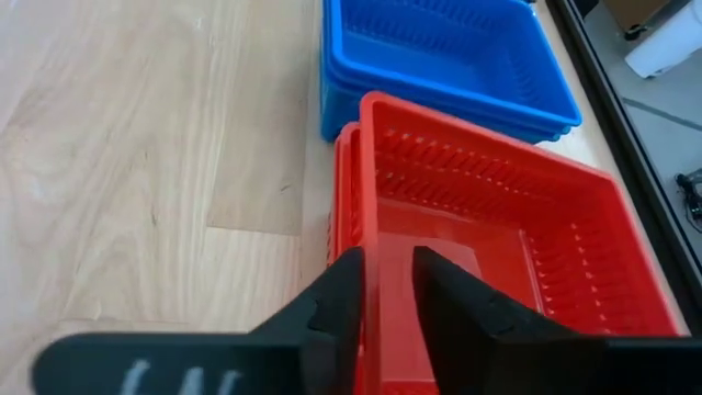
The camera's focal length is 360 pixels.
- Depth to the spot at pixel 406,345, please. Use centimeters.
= 16.6
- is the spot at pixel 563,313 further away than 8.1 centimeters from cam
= Yes
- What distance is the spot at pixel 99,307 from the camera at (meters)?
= 0.143
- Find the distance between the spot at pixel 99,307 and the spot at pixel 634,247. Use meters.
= 0.241
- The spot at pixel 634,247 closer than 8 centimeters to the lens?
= No
